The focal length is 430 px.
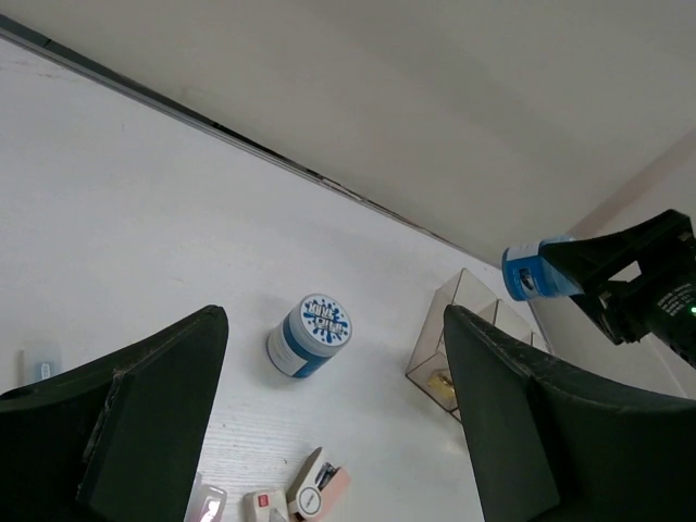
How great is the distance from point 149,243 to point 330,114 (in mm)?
347

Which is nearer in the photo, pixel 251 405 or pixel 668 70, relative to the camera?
pixel 251 405

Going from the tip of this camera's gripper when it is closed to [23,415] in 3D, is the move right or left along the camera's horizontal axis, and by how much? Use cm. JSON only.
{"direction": "left", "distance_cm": 3.9}

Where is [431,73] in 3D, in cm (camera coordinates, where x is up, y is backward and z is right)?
(28.5, -62.4, 11.8)

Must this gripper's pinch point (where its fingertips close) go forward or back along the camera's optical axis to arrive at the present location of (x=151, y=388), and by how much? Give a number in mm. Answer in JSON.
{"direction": "back", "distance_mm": 56}

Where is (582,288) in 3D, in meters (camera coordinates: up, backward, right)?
(-0.019, -0.377, 0.207)

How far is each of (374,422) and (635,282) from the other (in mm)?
294

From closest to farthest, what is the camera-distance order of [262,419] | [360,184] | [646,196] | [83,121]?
[262,419], [83,121], [360,184], [646,196]

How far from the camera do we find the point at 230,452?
1.199ft

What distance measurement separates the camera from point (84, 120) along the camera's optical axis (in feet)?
1.62

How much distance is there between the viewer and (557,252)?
41.8 cm

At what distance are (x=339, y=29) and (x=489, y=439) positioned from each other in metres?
0.59

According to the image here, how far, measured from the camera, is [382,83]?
0.63 metres

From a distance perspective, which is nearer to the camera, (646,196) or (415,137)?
(415,137)

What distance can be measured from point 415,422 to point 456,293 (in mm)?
262

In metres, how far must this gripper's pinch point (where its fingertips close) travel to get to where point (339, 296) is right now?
0.42

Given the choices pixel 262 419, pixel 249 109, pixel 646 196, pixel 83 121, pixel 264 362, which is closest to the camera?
pixel 262 419

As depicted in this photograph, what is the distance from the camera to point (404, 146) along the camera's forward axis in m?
0.71

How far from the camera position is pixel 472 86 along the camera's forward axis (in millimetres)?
646

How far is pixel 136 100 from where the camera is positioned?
0.57 meters

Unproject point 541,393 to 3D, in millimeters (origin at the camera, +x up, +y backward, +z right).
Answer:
(-22, -74, 33)

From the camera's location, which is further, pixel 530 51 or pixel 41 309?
pixel 530 51

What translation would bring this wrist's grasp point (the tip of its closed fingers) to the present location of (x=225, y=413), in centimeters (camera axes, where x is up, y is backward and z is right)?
(-11.7, -23.4, -10.8)

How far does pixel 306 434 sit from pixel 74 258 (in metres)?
0.27

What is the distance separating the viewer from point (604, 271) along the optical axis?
14.54 inches

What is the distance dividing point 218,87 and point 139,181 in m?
0.20

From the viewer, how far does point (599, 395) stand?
2.69 inches
